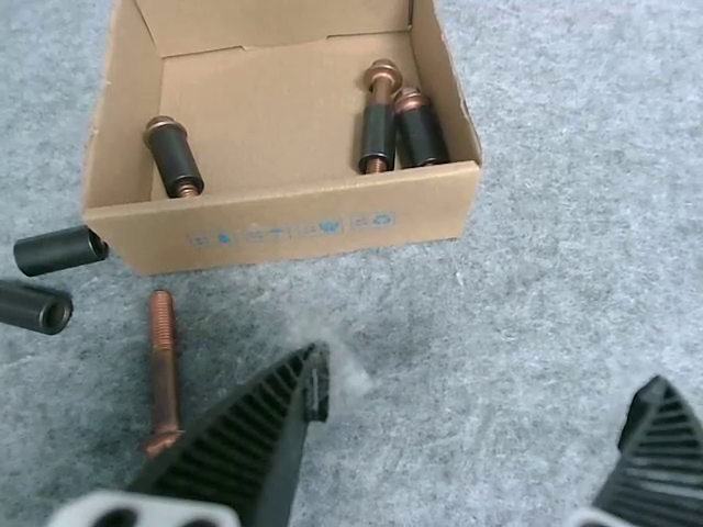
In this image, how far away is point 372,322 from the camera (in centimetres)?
21.6

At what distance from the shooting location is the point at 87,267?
9.13 inches

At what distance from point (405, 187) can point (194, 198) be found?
8.1cm

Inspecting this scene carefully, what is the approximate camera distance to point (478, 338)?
0.692 feet

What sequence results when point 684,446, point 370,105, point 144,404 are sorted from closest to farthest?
point 684,446 < point 144,404 < point 370,105

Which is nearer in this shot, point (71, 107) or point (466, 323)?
point (466, 323)

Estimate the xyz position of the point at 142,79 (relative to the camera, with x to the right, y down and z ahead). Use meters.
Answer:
(-0.116, -0.097, 0.260)

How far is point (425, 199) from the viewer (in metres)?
0.201

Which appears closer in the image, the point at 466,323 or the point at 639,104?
the point at 466,323

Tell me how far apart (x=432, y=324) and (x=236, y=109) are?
0.532ft

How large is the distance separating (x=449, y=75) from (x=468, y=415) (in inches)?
5.80

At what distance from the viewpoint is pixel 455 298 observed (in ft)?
0.722

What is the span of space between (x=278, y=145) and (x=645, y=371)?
20.1 cm

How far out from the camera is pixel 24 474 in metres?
0.191

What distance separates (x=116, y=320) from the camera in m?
0.220

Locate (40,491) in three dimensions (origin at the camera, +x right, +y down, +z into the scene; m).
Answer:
(-0.124, 0.087, 0.188)

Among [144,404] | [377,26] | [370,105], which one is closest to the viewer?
[144,404]

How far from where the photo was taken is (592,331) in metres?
0.211

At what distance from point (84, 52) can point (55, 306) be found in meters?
0.175

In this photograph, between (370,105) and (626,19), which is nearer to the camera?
(370,105)

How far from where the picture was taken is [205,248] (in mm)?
213

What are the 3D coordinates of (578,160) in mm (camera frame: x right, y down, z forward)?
(109, -53, 254)

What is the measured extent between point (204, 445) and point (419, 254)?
0.158 meters
